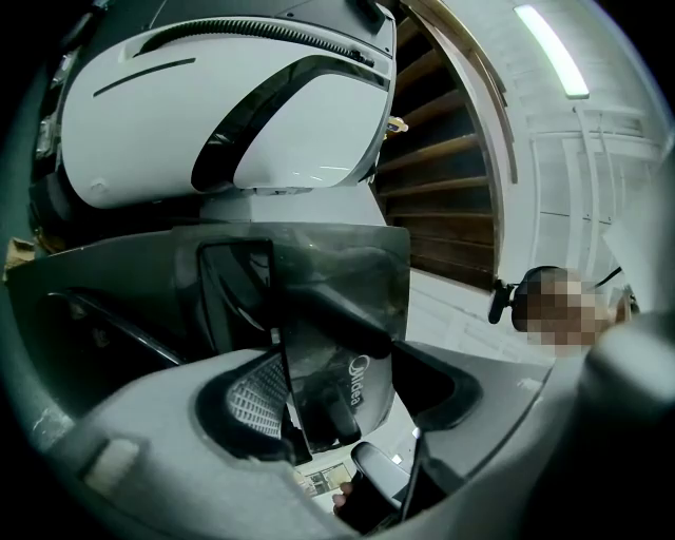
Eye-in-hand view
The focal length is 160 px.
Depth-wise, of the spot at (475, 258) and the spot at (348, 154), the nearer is the spot at (348, 154).
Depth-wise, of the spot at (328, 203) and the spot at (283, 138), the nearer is the spot at (283, 138).
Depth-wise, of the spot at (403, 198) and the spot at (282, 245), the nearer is the spot at (282, 245).
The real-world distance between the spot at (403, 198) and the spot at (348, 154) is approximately 1459 millimeters.
